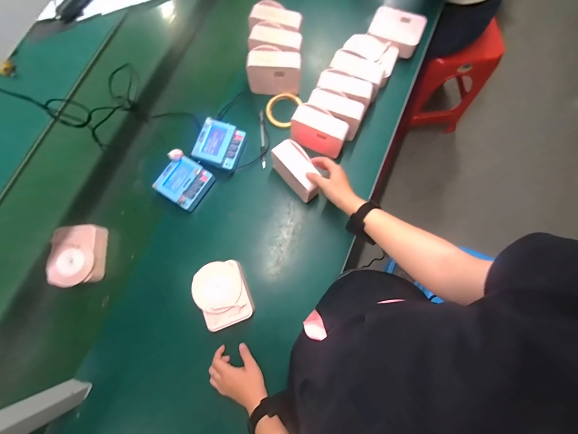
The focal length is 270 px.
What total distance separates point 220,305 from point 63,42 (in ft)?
2.912

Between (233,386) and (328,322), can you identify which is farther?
(233,386)

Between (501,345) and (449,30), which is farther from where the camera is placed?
(449,30)

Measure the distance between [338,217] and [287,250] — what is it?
0.515 feet

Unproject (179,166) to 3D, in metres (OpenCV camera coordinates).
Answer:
(-0.257, -0.117, 0.629)

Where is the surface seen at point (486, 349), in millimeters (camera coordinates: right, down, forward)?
(140, 94, 191)

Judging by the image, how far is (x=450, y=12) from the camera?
2.974 feet

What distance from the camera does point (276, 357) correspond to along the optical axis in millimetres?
595

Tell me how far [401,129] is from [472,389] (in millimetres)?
1265

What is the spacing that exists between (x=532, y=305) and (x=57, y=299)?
2.881 ft

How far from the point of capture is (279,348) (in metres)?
0.604

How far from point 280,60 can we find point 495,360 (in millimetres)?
656

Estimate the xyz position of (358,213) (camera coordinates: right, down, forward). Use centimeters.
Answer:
(12.9, -0.7, 50.1)

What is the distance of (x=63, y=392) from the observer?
52.7 centimetres

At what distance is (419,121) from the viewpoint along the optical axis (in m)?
1.419

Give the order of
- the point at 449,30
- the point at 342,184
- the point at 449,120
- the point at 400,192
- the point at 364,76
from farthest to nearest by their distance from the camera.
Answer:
the point at 400,192
the point at 449,120
the point at 449,30
the point at 364,76
the point at 342,184

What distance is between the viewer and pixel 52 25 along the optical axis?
0.761m

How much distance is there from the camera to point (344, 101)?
60.2 cm

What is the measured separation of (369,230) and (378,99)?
1.299ft

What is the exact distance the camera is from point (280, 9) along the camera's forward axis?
0.648m

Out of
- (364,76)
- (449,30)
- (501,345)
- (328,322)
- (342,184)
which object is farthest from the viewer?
(449,30)

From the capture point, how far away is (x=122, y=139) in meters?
0.696

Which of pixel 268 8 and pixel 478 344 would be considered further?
pixel 268 8
